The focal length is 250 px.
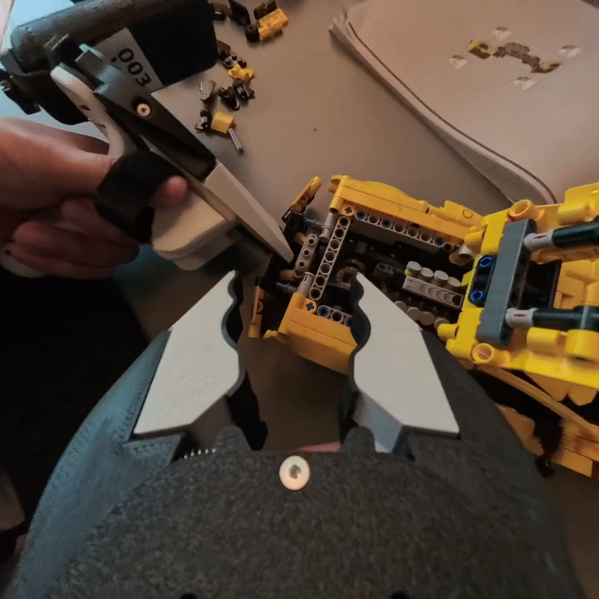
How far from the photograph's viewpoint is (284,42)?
0.793 ft

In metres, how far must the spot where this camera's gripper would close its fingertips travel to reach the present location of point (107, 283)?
0.149

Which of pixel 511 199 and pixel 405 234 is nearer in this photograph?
pixel 405 234

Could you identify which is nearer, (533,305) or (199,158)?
(533,305)

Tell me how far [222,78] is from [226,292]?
24.1 centimetres

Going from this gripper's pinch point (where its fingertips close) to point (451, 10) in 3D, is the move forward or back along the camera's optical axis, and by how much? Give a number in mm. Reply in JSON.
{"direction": "forward", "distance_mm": 83}

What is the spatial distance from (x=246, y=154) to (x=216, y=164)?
0.101 m

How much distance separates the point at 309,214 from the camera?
0.202 m

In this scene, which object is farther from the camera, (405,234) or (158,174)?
(405,234)

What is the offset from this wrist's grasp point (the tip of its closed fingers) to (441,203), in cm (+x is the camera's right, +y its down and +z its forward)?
(11.4, -6.1, 4.8)

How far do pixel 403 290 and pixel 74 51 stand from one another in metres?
0.209

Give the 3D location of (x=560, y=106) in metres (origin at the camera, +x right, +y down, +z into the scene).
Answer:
(0.206, -0.152, 0.199)

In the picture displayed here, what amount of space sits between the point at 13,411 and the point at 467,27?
1.532 feet

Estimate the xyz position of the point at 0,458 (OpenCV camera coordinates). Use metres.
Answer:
(-0.188, 0.100, 0.158)

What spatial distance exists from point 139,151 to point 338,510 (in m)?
0.158

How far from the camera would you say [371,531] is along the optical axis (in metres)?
0.042

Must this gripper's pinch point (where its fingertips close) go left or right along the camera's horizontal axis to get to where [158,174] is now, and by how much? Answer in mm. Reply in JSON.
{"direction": "left", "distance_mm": 69}

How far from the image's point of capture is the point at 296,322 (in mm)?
137

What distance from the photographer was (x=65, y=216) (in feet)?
0.437

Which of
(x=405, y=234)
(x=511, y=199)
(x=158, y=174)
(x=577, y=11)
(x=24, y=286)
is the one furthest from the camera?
(x=577, y=11)

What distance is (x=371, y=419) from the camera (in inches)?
2.69

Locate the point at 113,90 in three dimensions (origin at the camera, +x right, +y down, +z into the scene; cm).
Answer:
(-8.5, -9.5, 11.4)

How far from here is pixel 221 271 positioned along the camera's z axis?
0.641 ft

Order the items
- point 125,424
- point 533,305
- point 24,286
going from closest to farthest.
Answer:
point 125,424 < point 533,305 < point 24,286

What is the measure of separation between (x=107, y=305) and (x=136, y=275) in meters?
0.031

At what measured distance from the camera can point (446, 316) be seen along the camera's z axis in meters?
0.142

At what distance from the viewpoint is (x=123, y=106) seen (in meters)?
0.114
